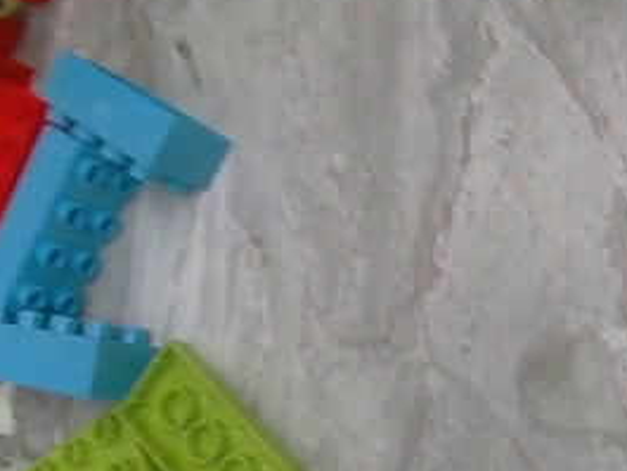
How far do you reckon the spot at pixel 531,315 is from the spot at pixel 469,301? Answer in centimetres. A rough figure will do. Close to 2 centimetres.
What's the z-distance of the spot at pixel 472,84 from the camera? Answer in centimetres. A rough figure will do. Approximately 28 centimetres.
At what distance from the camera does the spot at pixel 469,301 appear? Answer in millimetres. Depth: 265 millimetres.
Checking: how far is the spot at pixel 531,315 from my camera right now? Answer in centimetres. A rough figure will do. That's 25 centimetres.
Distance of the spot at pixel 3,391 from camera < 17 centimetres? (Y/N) N.
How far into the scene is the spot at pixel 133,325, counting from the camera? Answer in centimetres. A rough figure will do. Roughly 33 centimetres from the viewpoint.
